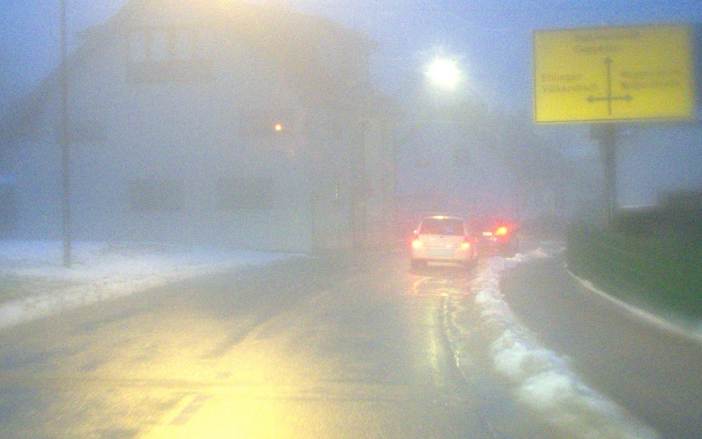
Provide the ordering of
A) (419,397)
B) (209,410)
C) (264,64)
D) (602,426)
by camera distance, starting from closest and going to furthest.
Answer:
1. (602,426)
2. (209,410)
3. (419,397)
4. (264,64)

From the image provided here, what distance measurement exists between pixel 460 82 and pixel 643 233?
4.28 meters

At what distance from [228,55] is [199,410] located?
137 feet

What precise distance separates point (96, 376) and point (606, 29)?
594 inches

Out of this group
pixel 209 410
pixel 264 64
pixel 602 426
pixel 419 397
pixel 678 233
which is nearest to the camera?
pixel 602 426

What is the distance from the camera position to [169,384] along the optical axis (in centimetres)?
1168

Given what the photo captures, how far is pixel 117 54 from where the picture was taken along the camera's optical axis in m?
52.4

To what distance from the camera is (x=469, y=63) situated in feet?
83.5

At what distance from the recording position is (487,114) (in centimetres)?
2548

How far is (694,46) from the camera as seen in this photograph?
80.8 ft

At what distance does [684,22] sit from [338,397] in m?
15.5

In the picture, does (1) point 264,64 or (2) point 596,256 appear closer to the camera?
(2) point 596,256

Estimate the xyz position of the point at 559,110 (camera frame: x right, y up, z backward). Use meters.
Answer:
(3.69, 1.92, -25.24)

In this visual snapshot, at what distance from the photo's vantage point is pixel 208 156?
51516mm

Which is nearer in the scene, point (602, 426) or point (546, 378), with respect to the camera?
point (602, 426)

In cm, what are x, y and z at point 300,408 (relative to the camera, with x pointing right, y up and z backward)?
(-38, -140, -1064)

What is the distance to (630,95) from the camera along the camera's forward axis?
24957mm

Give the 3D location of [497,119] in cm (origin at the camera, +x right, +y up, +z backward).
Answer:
(260, 177, -2541)

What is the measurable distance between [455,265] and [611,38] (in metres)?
12.1

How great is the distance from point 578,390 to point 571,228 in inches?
581

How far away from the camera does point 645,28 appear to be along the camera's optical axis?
81.4 feet

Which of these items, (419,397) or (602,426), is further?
(419,397)

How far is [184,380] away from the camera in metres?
12.1
